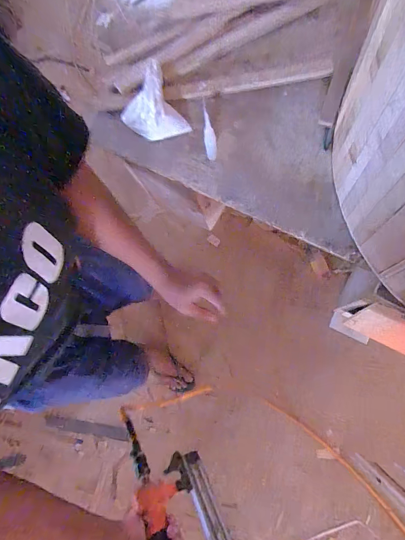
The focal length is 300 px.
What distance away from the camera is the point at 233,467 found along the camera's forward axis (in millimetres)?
1164

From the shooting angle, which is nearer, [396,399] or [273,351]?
[396,399]

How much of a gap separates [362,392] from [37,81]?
131.1 centimetres

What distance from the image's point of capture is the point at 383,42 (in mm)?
349

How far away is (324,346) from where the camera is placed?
1.263m

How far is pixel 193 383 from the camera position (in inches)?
50.78

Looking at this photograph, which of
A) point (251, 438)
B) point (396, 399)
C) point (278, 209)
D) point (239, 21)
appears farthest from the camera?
point (251, 438)

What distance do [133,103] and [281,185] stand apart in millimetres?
331

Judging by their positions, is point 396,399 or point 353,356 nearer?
point 396,399

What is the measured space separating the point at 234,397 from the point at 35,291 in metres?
1.125

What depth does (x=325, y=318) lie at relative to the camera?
4.200 ft

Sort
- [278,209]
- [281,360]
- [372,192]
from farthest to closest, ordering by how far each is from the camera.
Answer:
[281,360] → [278,209] → [372,192]

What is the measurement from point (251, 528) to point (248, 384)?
1.670ft

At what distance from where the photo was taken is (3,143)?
0.422 m

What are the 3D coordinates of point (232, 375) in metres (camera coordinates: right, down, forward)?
(0.132, 0.458, 1.296)

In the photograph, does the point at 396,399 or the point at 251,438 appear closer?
the point at 396,399

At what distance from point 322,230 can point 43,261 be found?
1.408 feet

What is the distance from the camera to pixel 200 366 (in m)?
1.318

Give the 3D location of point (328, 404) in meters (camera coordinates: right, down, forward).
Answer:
(0.499, 0.534, 1.161)

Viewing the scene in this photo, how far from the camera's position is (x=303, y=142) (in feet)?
1.859

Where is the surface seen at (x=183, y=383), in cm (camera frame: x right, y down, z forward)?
(-7.8, 48.9, 128.8)

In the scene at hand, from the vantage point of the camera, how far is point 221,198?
56.6 centimetres

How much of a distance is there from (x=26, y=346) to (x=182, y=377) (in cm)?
106.9
